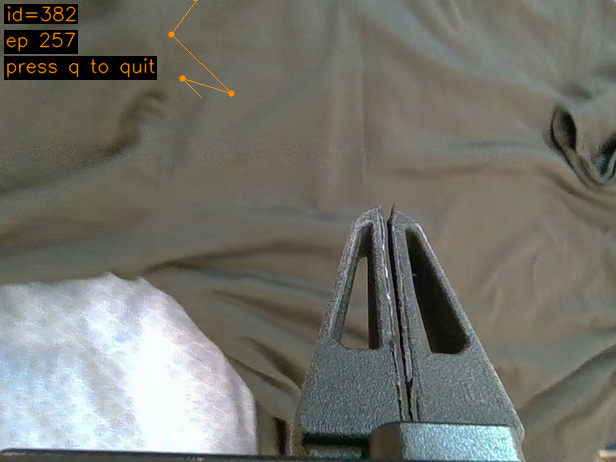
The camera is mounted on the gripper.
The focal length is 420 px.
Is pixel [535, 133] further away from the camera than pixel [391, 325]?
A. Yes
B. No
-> A
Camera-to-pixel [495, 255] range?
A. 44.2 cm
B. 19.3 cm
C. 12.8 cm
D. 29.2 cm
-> D
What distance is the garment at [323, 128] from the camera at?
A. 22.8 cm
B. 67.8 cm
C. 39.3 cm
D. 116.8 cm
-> A
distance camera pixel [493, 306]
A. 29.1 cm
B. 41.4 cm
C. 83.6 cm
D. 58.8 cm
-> A
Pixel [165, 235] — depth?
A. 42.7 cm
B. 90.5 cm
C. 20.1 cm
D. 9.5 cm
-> C
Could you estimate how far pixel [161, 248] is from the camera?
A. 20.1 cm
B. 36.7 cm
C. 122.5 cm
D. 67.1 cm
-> A
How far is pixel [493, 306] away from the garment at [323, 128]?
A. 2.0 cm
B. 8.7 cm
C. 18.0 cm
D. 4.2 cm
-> C
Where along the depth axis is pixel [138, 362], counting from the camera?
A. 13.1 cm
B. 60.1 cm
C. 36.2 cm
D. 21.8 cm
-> D
